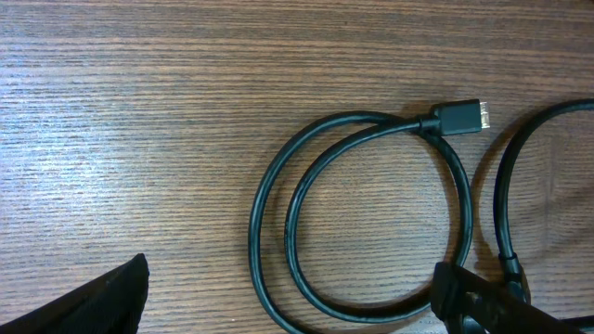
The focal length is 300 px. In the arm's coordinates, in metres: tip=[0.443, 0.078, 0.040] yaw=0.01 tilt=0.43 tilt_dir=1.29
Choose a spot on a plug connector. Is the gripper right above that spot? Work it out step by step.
Plug connector: at (459, 118)
Going straight down, the gripper lands at: (281, 238)
Error right in the image ≈ 0.082 m
Error up in the image ≈ 0.056 m
Image right, in the arm's axes = (cos(yaw), sin(yaw)) = (cos(0.01), sin(0.01)) = (1.000, 0.010)
Image up, in the arm's axes = (-sin(yaw), cos(yaw)) = (-0.010, 1.000)
Move = error right × image right + error up × image up = 0.082 × (1.000, 0.010) + 0.056 × (-0.010, 1.000) = (0.081, 0.057) m
New position = tip + move = (0.443, 0.078) + (0.081, 0.057) = (0.524, 0.135) m
Length of the move = √(0.081² + 0.057²) = 0.099 m
Lined up (within 0.02 m)? 0.099 ≥ 0.02, so no
